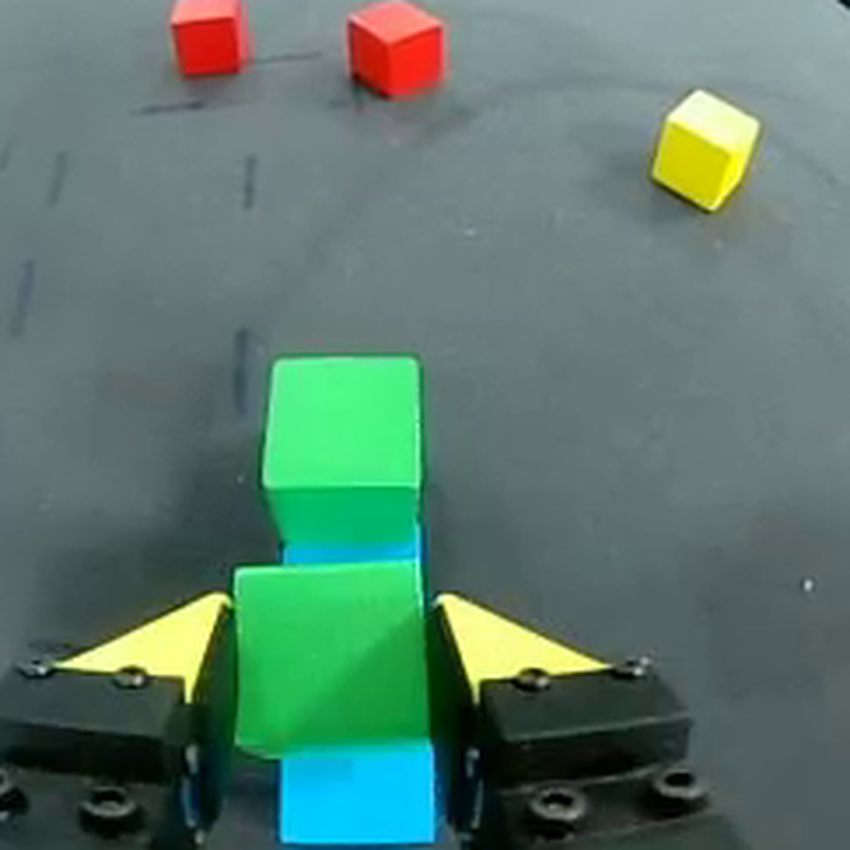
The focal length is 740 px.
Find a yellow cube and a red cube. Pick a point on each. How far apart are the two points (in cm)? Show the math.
Yellow cube: at (704, 152), depth ≈ 24.5 cm
Red cube: at (393, 40), depth ≈ 28.9 cm
Offset across the image ≈ 12.6 cm
Depth offset = 28.9 − 24.5 = 4.4 cm
Distance = √(offset across the image² + depth offset²) = √(12.6² + 4.4²) = 13.3 cm
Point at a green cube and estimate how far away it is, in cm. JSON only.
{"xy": [334, 641], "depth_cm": 10.5}
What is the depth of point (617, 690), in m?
0.072
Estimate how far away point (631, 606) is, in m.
0.171
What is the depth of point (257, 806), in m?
0.148
